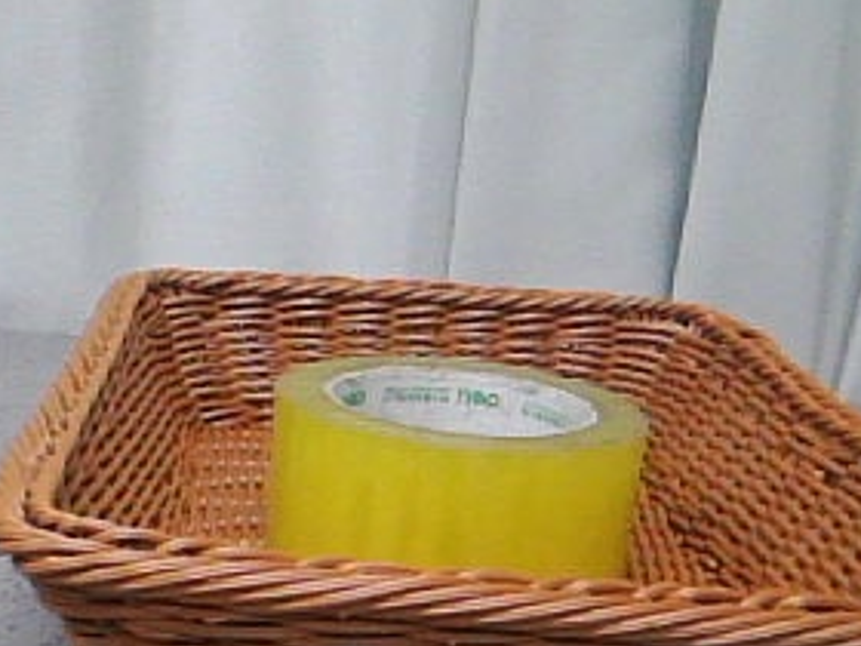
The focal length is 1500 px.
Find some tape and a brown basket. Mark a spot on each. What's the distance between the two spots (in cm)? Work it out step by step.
Tape: at (435, 462), depth ≈ 40.0 cm
Brown basket: at (831, 613), depth ≈ 29.9 cm
Gap across the image ≈ 7.8 cm
Depth gap = 40.0 − 29.9 = 10.1 cm
Total distance = √(gap across the image² + depth gap²) = √(7.8² + 10.1²) = 12.8 cm
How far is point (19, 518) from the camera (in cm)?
30.5
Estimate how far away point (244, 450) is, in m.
0.580
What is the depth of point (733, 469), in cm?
50.1
